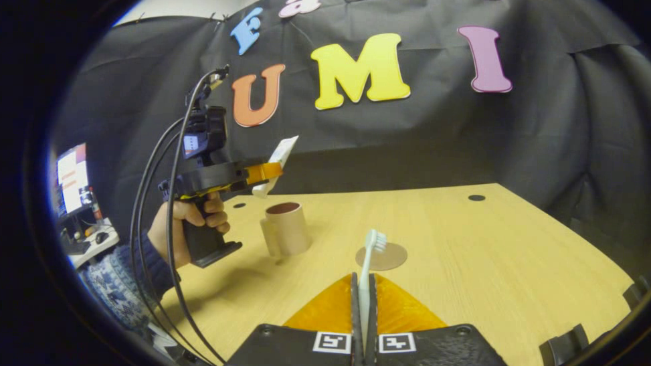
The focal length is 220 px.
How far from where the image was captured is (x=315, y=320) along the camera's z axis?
0.085 m

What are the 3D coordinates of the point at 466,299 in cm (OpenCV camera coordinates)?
(16.9, 17.3, 19.2)

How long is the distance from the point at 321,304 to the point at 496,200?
0.598m

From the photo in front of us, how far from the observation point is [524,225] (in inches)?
11.78

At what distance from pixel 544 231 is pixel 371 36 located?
891 millimetres

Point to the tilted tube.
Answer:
(280, 155)

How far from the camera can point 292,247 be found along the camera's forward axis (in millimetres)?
400

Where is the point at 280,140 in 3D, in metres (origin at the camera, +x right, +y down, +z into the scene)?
(-0.194, -0.195, 0.869)

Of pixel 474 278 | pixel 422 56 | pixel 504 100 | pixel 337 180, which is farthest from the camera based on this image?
pixel 337 180

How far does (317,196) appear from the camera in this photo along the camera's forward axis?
2.709 ft

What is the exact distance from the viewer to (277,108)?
850mm

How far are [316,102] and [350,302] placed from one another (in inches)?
31.52

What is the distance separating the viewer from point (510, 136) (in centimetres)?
50.2

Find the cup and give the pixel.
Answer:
[286, 229]

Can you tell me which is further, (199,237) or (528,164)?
(528,164)

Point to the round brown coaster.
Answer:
(387,258)

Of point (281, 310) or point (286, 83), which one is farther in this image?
point (286, 83)

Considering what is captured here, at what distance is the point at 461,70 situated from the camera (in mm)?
503

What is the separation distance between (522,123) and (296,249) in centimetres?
80.3

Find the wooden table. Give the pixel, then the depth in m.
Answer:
[506,257], 0.235 m

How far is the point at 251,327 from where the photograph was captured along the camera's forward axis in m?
0.213

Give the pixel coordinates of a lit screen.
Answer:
(72, 180)
